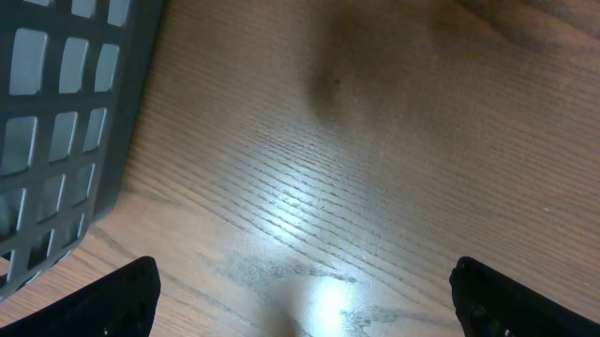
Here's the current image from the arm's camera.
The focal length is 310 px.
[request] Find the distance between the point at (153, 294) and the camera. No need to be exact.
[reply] It's about 10 cm away.
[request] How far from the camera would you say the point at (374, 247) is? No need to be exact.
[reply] About 22 cm from the camera.
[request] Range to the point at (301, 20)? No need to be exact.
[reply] Approximately 19 cm.
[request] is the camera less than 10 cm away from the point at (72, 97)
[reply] No
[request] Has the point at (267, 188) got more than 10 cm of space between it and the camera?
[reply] Yes
